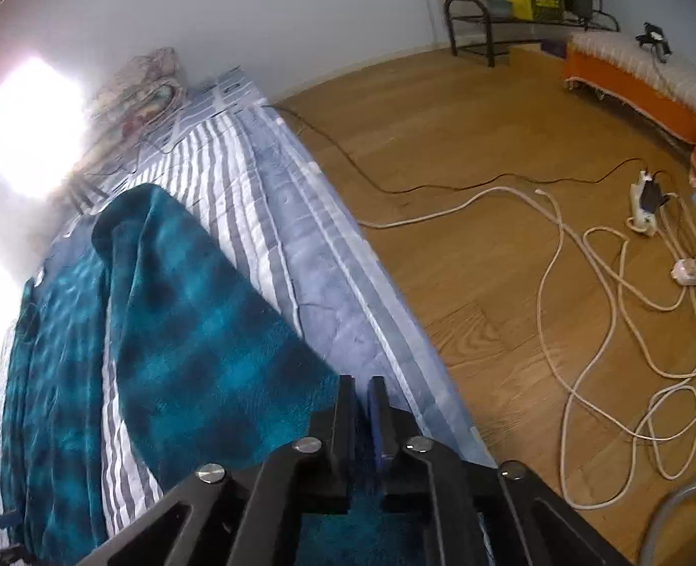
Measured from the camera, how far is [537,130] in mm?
763

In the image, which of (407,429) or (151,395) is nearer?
(407,429)

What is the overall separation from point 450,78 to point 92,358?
1511 millimetres

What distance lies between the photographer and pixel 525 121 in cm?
80.3

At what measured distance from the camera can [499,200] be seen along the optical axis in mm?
641

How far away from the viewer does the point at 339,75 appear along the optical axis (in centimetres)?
144.8

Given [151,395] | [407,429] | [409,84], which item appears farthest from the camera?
[409,84]

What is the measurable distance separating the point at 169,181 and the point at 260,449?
467 mm

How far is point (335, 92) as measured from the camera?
4.202 ft

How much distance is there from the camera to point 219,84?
3.147ft

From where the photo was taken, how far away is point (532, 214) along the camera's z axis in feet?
1.939

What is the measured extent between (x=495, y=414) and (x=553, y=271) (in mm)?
300

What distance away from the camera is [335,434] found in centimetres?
8.3

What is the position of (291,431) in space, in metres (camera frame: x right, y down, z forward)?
(-0.032, 0.084, 0.159)

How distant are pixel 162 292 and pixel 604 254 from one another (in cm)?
75.0

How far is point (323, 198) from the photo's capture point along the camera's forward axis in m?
0.286

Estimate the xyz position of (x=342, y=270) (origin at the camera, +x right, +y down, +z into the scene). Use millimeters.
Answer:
(-4, -9, 224)

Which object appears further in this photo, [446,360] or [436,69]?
[436,69]

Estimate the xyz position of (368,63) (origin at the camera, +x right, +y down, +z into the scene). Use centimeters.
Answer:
(11.5, -127.2, 145.0)

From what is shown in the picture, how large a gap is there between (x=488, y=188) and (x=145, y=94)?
120.4 cm

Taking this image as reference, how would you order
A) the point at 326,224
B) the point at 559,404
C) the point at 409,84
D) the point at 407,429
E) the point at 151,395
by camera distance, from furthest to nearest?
1. the point at 409,84
2. the point at 559,404
3. the point at 326,224
4. the point at 151,395
5. the point at 407,429

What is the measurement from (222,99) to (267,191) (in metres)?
0.674

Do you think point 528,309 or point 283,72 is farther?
point 283,72
